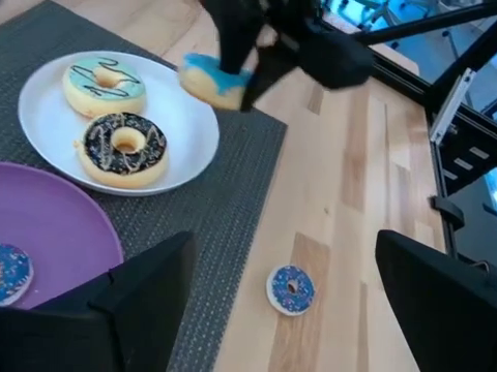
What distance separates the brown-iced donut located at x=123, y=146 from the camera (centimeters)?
33.0 centimeters

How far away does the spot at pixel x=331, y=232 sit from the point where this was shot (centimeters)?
40.7 centimeters

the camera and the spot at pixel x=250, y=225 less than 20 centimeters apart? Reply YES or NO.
NO

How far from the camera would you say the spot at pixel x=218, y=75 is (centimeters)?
30.4 centimeters

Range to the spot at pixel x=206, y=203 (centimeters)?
36.0 centimeters

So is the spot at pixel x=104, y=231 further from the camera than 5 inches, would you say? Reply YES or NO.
YES

